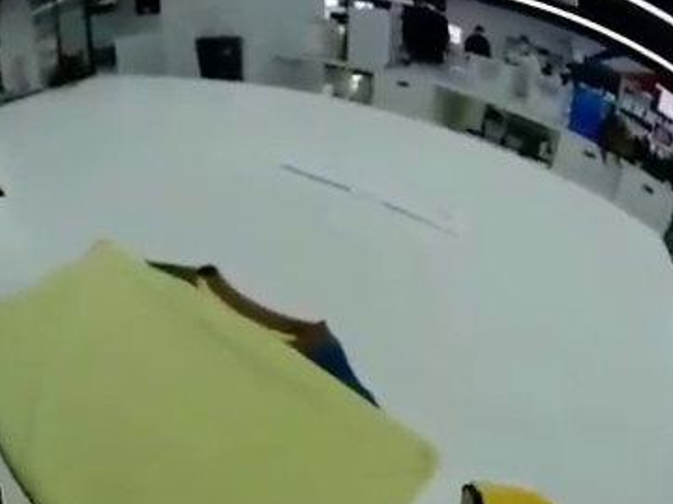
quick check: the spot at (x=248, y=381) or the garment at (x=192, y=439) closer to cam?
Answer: garment at (x=192, y=439)
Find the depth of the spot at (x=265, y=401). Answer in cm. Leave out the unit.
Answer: 24.0
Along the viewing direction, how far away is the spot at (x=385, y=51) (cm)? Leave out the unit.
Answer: 229.7
